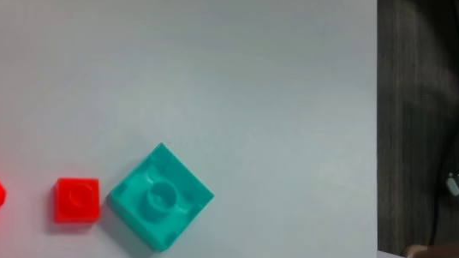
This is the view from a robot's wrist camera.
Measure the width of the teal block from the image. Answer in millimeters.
Probably around 34 mm.

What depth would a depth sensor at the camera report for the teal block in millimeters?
Maybe 217 mm.

